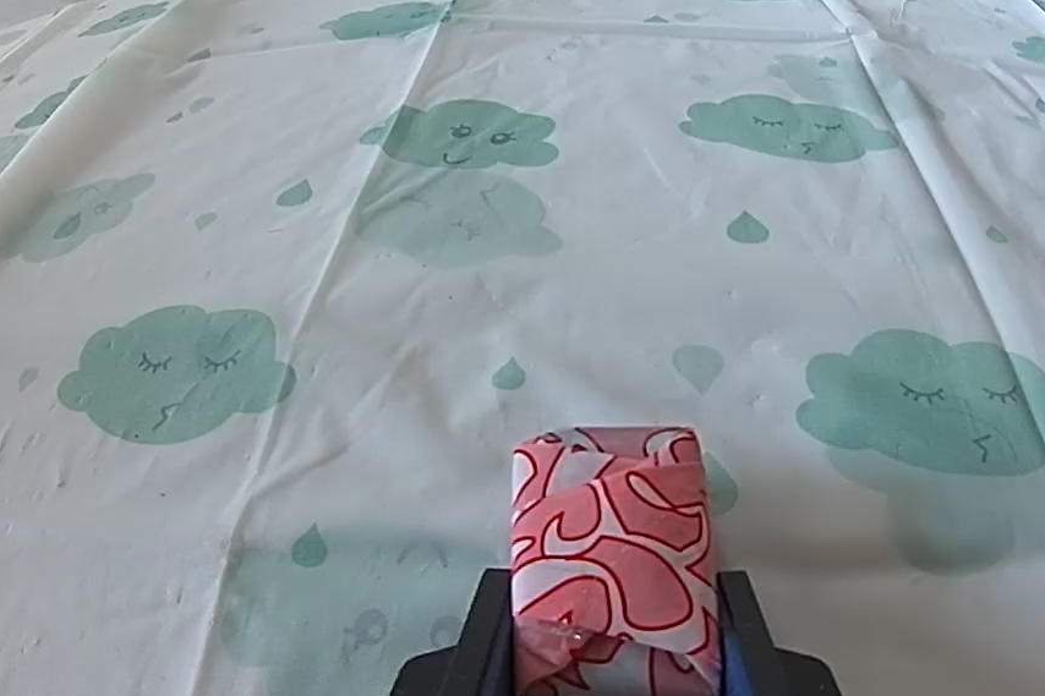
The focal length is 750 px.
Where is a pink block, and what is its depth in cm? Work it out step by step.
Position in the image: (613, 588)
Endpoints: (511, 591), (713, 583)
Size in pixels = √((713 − 511)² + (591 − 583)²) = 202 px
Physical size ≈ 2.9 cm
Distance from the camera = focal length × physical size ÷ size in pixels = 750 × 2.9 ÷ 202 = 10.8 cm
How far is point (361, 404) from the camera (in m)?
0.159
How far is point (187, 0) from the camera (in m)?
0.319
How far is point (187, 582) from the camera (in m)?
0.130
